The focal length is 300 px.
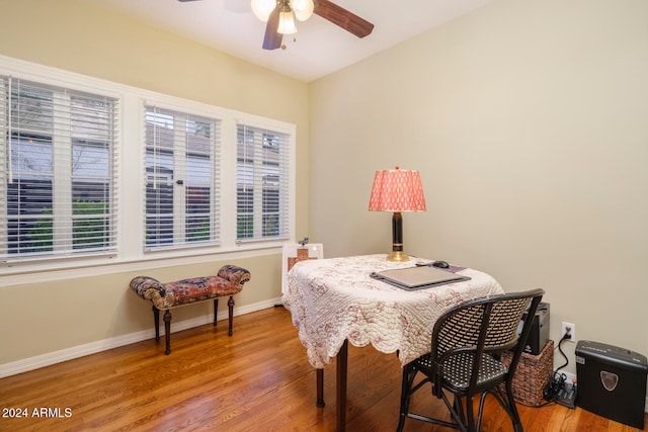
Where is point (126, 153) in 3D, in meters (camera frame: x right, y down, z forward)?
(-1.72, -0.54, 2.64)

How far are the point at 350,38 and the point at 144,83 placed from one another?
6.35 feet

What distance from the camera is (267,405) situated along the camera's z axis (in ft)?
6.10

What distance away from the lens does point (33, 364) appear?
2.26m

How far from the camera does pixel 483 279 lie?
1596 mm

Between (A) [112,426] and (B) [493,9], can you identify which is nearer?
(A) [112,426]

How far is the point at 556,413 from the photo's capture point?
1800 millimetres

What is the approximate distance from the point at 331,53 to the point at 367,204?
163 cm

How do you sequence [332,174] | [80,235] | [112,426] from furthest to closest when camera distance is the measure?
[332,174], [80,235], [112,426]

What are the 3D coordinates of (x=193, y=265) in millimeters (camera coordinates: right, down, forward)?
(-1318, 503, 3082)

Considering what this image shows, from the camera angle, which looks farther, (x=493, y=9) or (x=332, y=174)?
(x=332, y=174)

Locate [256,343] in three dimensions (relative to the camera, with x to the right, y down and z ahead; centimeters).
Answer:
(-60, 113, 271)

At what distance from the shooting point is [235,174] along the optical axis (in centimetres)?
333

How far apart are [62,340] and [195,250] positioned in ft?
3.96

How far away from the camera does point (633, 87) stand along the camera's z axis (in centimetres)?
180

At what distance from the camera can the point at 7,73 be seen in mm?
2139

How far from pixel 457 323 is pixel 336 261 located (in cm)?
91

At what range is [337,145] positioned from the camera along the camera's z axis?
142 inches

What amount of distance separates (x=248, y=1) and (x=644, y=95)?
2693 mm

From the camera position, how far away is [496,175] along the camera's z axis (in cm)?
233

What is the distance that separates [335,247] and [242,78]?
7.17ft

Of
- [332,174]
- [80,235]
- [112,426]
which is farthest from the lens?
[332,174]

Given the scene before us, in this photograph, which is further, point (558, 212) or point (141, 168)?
point (141, 168)
